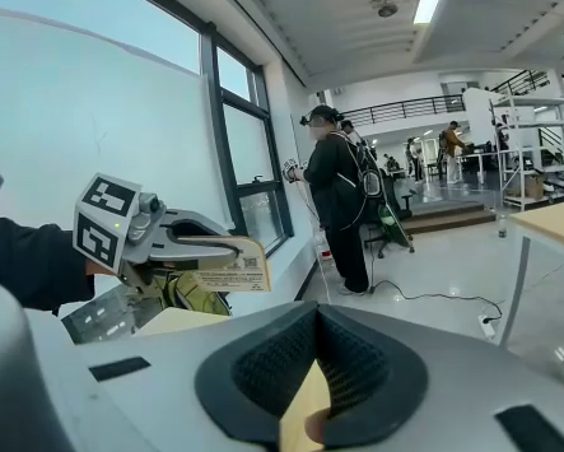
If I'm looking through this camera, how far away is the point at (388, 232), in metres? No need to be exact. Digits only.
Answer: 2.12
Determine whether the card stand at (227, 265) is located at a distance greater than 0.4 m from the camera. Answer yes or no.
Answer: No
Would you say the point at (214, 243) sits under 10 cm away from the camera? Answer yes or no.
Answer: No
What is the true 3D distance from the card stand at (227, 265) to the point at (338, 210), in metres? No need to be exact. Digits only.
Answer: 1.13
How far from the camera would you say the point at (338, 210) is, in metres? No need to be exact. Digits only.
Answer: 1.27
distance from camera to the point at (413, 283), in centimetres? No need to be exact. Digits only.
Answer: 140
